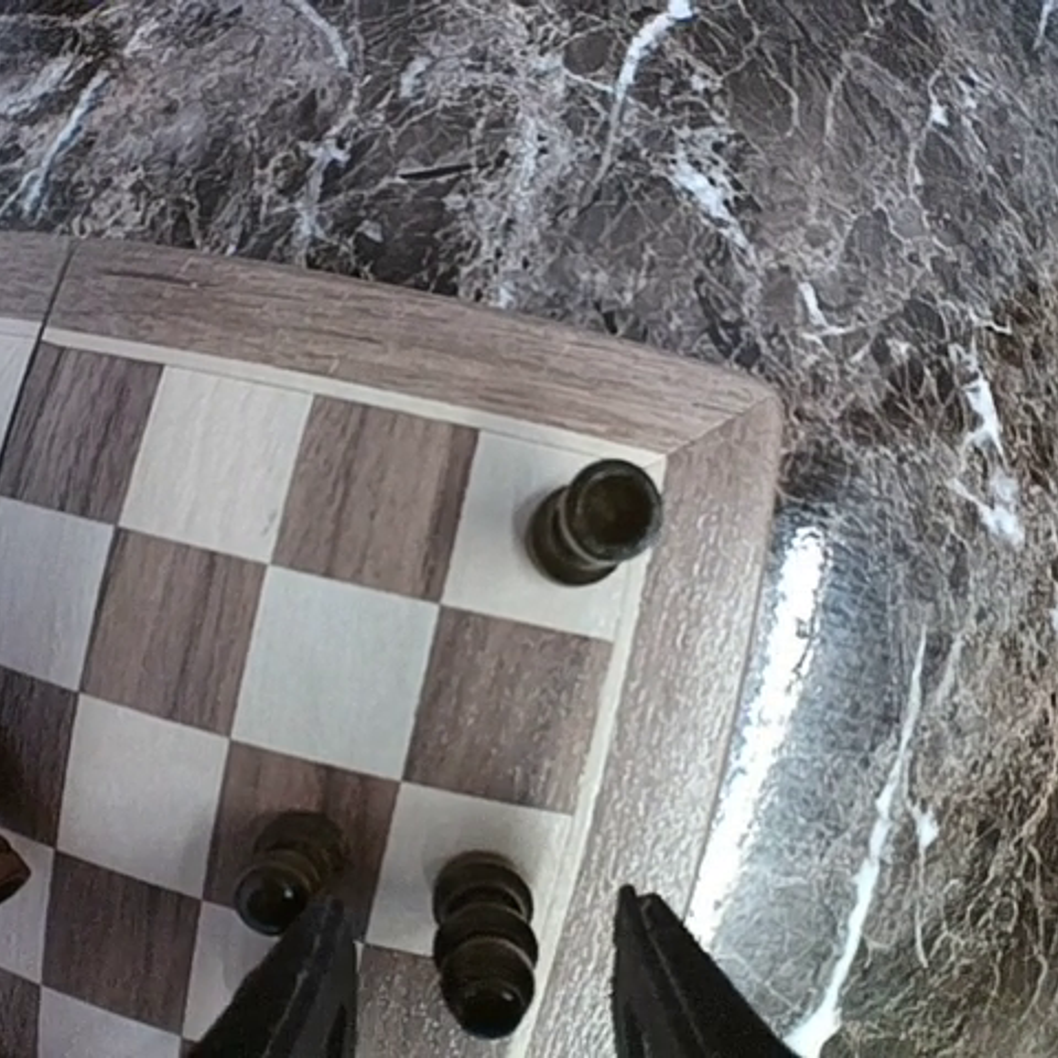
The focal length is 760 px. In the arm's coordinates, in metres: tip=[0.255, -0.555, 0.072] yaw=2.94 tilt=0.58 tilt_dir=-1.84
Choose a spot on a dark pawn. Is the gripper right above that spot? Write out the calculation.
Dark pawn: pixel (300, 854)
Where the gripper would land: (484, 933)
Error right in the image: about -0.027 m
Error up in the image: about 0.008 m
Image right, in the arm's axes = (cos(yaw), sin(yaw)) = (cos(2.94), sin(2.94)) = (-0.980, 0.200)
Image up, in the arm's axes = (-sin(yaw), cos(yaw)) = (-0.200, -0.980)
Move = error right * image right + error up * image up = -0.027 * (-0.980, 0.200) + 0.008 * (-0.200, -0.980) = (0.025, -0.013) m
New position = tip + move = (0.255, -0.555) + (0.025, -0.013) = (0.280, -0.568) m
Length of the move = sqrt(0.025^2 + (-0.013)^2) = 0.028 m
Lined up (within 0.02 m)? 0.028 >= 0.02, so no
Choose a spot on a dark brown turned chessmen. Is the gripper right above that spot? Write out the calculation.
Dark brown turned chessmen: pixel (600, 519)
Where the gripper would land: (484, 933)
Error right in the image: about 0.016 m
Error up in the image: about 0.055 m
Image right, in the arm's axes = (cos(yaw), sin(yaw)) = (cos(2.94), sin(2.94)) = (-0.980, 0.200)
Image up, in the arm's axes = (-sin(yaw), cos(yaw)) = (-0.200, -0.980)
Move = error right * image right + error up * image up = 0.016 * (-0.980, 0.200) + 0.055 * (-0.200, -0.980) = (-0.027, -0.051) m
New position = tip + move = (0.255, -0.555) + (-0.027, -0.051) = (0.228, -0.606) m
Length of the move = sqrt((-0.027)^2 + (-0.051)^2) = 0.058 m
Lined up (within 0.02 m)? 0.058 >= 0.02, so no
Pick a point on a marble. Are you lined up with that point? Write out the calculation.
Marble: pixel (904, 210)
Where the gripper would land: (484, 933)
Error right in the image: about 0.119 m
Error up in the image: about 0.148 m
Image right, in the arm's axes = (cos(yaw), sin(yaw)) = (cos(2.94), sin(2.94)) = (-0.980, 0.200)
Image up, in the arm's axes = (-sin(yaw), cos(yaw)) = (-0.200, -0.980)
Move = error right * image right + error up * image up = 0.119 * (-0.980, 0.200) + 0.148 * (-0.200, -0.980) = (-0.146, -0.121) m
New position = tip + move = (0.255, -0.555) + (-0.146, -0.121) = (0.109, -0.676) m
Length of the move = sqrt((-0.146)^2 + (-0.121)^2) = 0.190 m
Lined up (within 0.02 m)? 0.190 >= 0.02, so no
